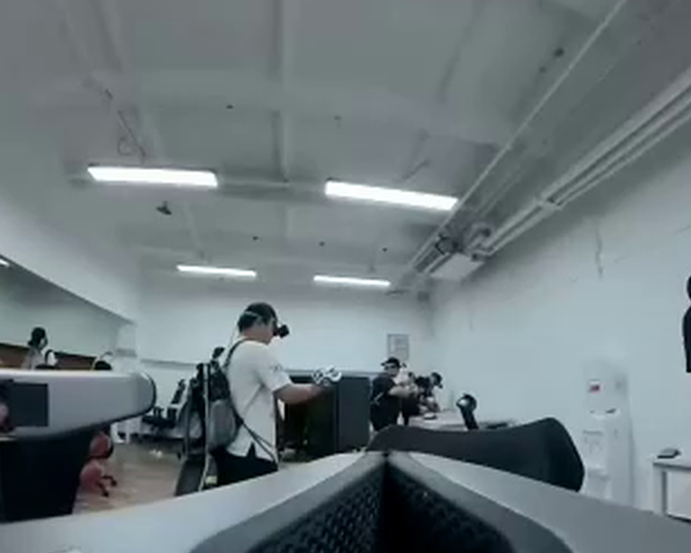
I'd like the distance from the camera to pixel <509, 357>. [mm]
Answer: 3807 mm
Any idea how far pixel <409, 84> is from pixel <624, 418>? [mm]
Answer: 3428 mm
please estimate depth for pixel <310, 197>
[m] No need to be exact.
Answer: 4.09 m
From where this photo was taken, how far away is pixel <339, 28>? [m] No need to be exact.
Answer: 2.40 m
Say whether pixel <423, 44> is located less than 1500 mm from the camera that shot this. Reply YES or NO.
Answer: NO
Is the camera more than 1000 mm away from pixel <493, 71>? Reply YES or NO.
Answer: YES
